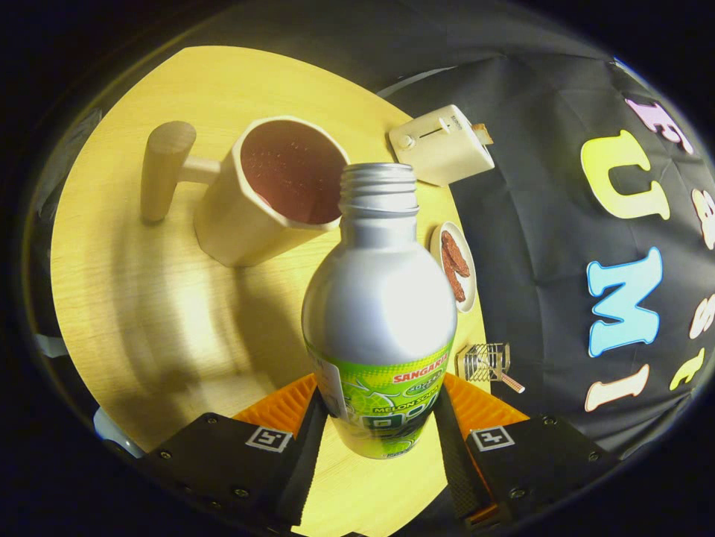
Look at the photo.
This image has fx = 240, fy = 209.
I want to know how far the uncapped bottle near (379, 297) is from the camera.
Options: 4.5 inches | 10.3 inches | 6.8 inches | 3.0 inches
3.0 inches

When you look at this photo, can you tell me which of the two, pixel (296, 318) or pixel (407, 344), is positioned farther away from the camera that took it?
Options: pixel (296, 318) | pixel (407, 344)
pixel (296, 318)

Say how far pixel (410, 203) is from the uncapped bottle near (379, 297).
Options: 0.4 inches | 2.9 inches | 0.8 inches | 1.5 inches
1.5 inches

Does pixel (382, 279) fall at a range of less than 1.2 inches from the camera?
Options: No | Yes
No

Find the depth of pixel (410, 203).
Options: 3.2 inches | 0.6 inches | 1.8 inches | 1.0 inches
3.2 inches

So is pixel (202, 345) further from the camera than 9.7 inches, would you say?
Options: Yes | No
No

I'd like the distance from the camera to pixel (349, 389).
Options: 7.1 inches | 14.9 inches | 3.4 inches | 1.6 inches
3.4 inches

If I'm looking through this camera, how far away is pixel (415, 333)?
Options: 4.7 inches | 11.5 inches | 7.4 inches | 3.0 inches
3.0 inches

